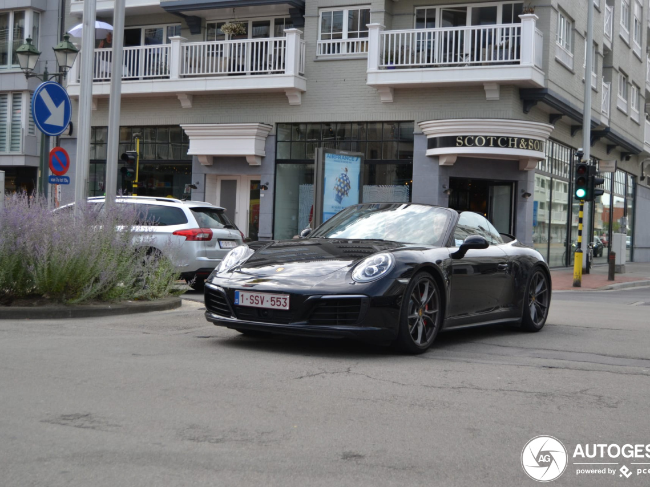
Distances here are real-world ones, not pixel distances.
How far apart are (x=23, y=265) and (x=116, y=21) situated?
515 cm

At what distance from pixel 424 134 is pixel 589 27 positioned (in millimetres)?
5237

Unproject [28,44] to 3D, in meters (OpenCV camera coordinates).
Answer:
(-7.09, -4.76, 20.25)

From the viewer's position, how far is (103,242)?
975 centimetres

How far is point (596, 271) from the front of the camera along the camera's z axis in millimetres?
27969

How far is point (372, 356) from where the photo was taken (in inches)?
272

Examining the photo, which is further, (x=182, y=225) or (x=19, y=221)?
(x=182, y=225)

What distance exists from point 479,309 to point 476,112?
14.8 meters

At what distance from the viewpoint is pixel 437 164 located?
2250cm

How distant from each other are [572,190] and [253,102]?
11.3 meters

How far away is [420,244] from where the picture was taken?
301 inches

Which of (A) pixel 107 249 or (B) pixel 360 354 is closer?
(B) pixel 360 354

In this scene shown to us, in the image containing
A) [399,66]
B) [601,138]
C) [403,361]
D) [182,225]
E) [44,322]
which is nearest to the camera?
[403,361]

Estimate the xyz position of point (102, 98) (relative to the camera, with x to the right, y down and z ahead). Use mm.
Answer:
(-6933, -4525, 26325)

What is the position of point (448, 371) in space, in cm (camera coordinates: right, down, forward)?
(93, 96, 630)

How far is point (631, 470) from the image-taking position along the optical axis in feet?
12.9

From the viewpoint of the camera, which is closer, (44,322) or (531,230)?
(44,322)

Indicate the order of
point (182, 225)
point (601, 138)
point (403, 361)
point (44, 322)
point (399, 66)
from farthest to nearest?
point (601, 138)
point (399, 66)
point (182, 225)
point (44, 322)
point (403, 361)

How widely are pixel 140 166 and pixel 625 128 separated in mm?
19023

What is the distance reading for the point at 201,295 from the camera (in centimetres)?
1338

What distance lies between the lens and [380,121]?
23.2 m

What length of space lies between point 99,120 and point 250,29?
5.72 m

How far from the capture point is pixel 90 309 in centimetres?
914
